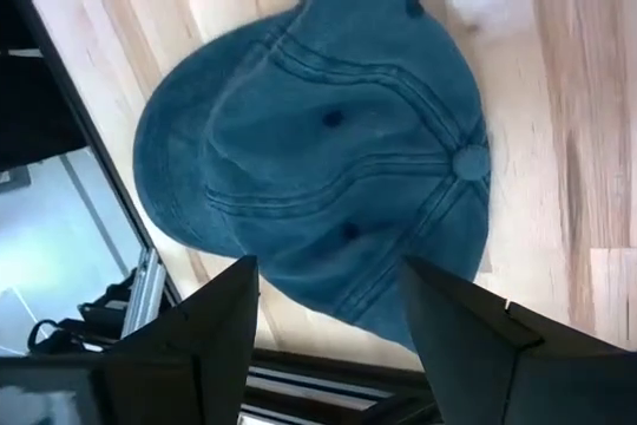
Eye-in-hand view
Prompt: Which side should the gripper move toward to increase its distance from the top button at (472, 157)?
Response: left

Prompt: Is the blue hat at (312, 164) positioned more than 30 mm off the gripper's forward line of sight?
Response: nope

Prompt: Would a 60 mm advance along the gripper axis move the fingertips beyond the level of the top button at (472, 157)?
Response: nope

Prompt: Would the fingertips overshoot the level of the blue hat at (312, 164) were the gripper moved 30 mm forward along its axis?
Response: nope

